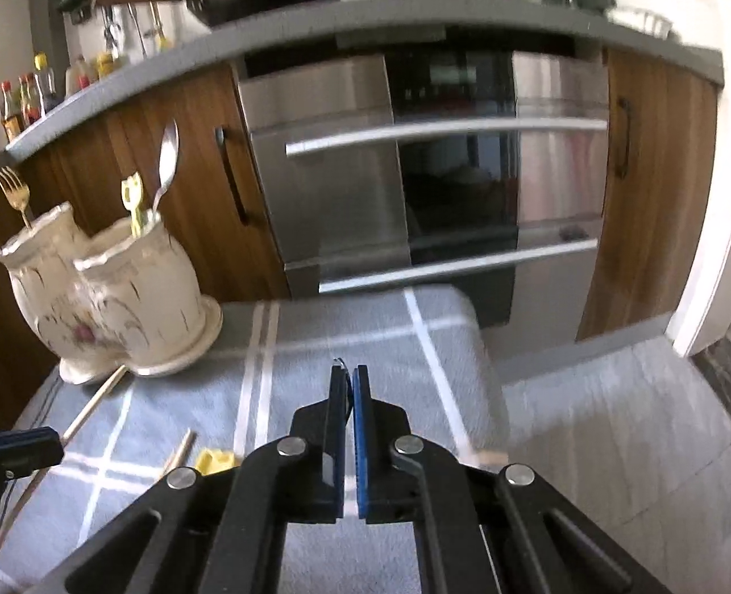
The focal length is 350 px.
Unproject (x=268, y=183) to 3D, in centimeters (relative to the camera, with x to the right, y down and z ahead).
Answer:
(-13.8, -16.3, 46.9)

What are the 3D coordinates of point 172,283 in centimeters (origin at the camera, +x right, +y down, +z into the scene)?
(-13.6, -0.9, 22.1)

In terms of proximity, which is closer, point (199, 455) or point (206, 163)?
point (199, 455)

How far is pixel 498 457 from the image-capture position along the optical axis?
0.552 ft

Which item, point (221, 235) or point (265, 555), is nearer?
point (265, 555)

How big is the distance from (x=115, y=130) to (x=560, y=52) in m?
0.756

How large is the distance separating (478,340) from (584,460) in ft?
2.004

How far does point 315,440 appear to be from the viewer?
8.4cm

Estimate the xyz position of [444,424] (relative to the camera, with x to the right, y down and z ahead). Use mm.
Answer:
(46, 74, 190)

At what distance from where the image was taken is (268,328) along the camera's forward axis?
0.942 feet

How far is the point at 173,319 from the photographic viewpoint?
0.225 metres

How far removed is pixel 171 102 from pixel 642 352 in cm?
122.2

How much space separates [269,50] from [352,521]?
544 mm

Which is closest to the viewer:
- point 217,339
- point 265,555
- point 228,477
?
point 265,555

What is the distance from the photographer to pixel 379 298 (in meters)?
0.298

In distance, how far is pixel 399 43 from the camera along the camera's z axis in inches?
18.05

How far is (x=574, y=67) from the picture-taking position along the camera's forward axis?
1.280 feet

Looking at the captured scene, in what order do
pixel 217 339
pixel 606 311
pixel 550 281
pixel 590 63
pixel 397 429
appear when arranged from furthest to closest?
pixel 606 311 → pixel 550 281 → pixel 590 63 → pixel 217 339 → pixel 397 429

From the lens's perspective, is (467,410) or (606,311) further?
(606,311)

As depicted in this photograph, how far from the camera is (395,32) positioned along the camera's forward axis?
1.453 feet

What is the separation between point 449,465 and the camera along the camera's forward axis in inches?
2.86

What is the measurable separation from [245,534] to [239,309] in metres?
0.282

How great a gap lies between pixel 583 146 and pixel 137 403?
2.259 feet
